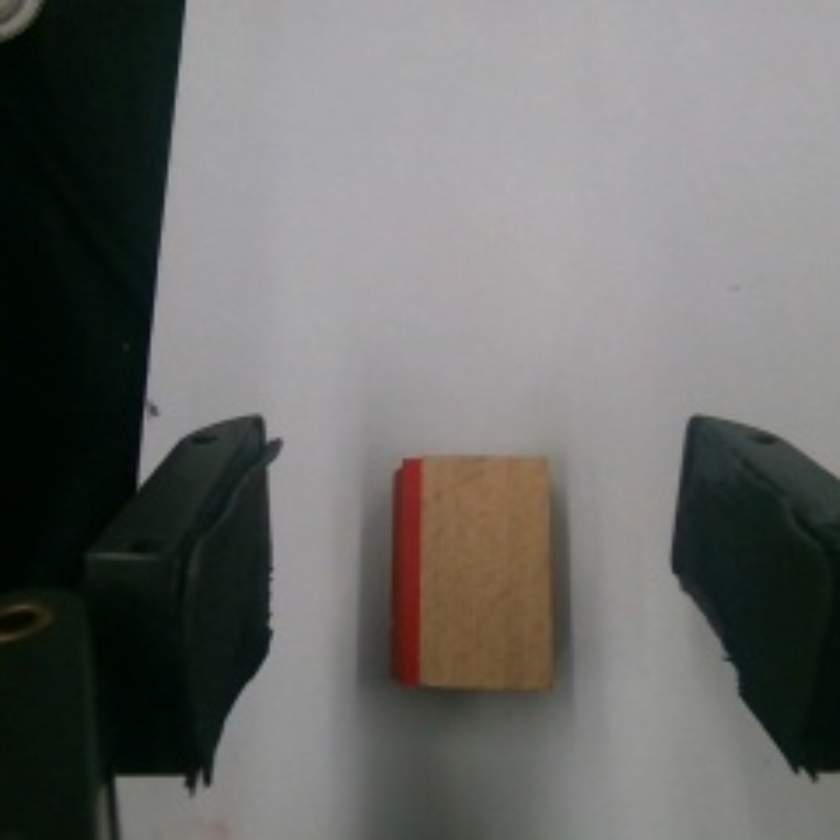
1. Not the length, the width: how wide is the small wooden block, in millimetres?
25
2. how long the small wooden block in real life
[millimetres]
35
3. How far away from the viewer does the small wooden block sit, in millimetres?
118
